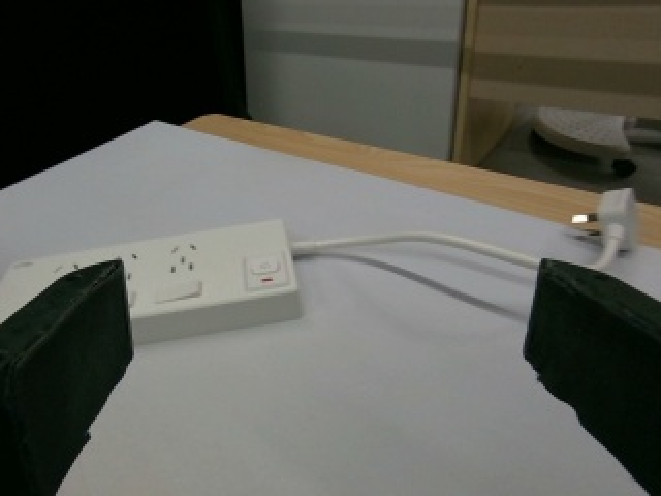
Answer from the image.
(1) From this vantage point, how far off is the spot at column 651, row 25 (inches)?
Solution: 44.3 in.
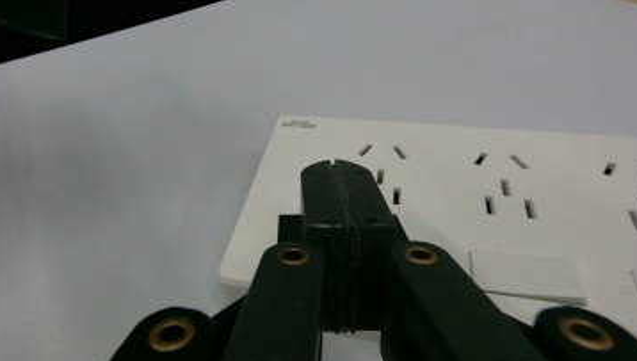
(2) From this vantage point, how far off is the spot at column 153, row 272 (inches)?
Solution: 6.0 in.
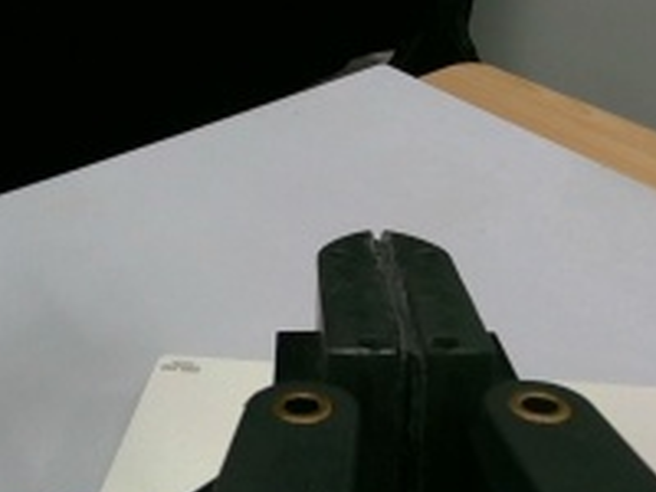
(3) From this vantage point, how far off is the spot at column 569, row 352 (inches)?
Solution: 11.9 in.
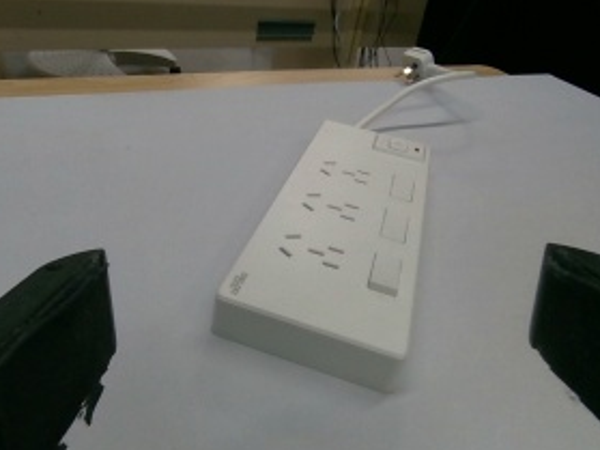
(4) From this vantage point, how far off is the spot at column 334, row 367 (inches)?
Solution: 8.1 in.
